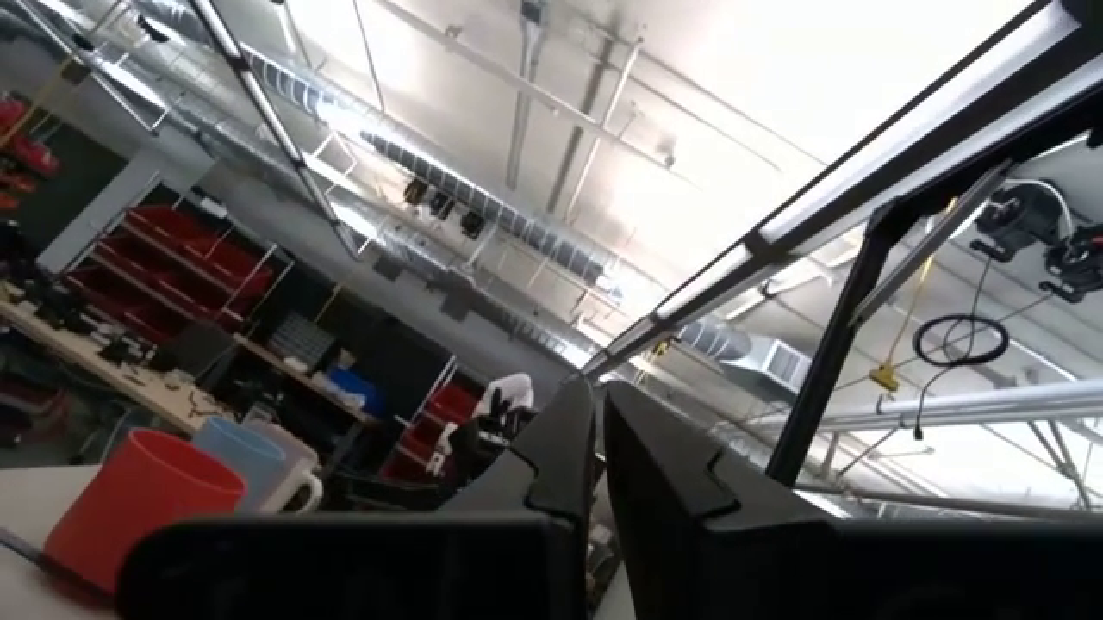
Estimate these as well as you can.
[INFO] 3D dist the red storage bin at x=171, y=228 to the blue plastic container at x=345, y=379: 188.3 cm
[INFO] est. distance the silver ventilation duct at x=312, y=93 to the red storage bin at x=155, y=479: 422.0 cm
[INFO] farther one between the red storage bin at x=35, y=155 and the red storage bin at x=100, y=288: the red storage bin at x=100, y=288
